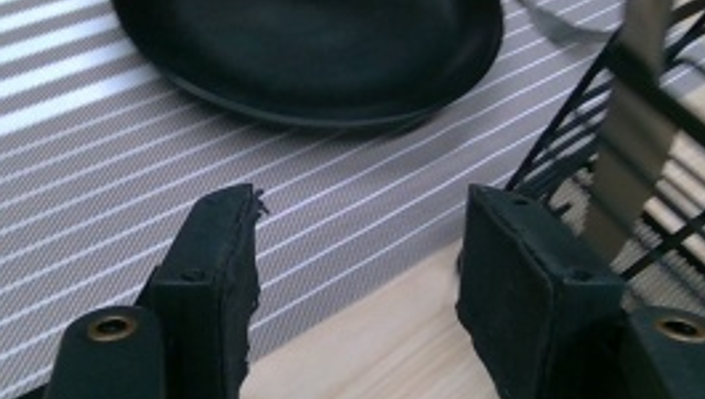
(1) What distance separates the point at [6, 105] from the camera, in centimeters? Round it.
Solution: 26
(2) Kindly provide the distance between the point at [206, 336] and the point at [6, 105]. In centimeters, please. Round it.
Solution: 24
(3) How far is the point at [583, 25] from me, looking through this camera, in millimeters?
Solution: 368
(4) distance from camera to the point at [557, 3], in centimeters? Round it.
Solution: 38
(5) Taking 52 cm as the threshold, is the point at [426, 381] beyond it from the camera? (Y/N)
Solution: N
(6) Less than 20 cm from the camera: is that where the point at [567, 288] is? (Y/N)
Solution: Y
